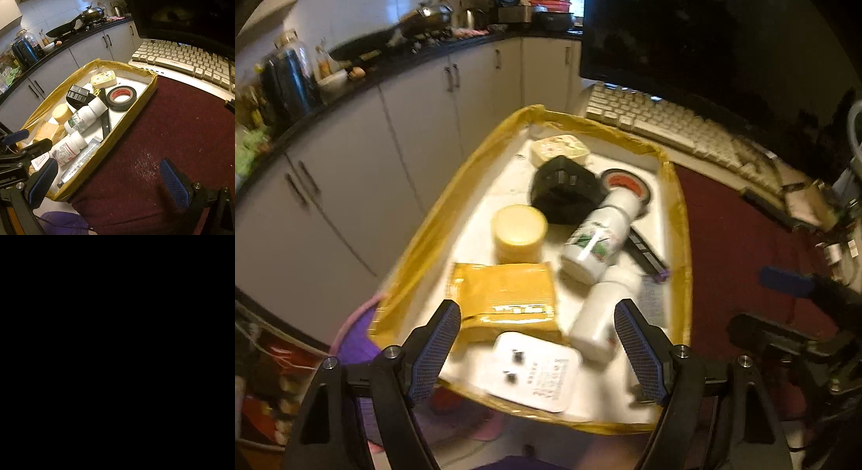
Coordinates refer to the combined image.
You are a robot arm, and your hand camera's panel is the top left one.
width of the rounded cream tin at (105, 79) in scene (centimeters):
6.0
